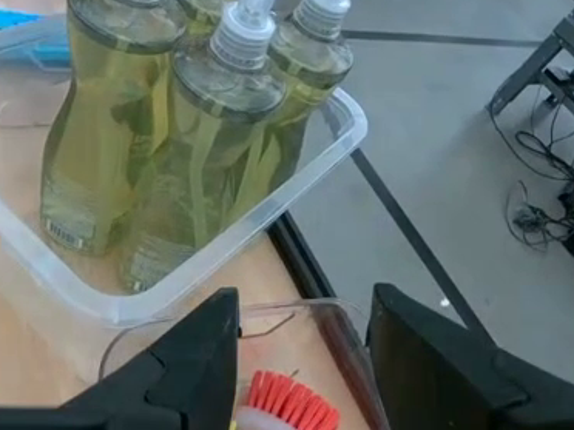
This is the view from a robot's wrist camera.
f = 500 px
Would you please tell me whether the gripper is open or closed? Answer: The gripper is open.
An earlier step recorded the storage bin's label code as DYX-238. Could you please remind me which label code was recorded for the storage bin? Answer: DYX-238
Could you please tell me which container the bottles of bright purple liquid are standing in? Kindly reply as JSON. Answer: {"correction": "The liquid in the bottles is yellow-green, not purple.", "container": "a clear plastic bin"}
What depth would a depth sensor at the camera report for the red-bristled brush near [286, 412]? [millimeters] Reply in plain English. Answer: The depth is 326 mm.
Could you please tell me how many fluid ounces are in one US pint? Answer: 16 US fluid ounces
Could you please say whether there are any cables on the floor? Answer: Yes, there are.
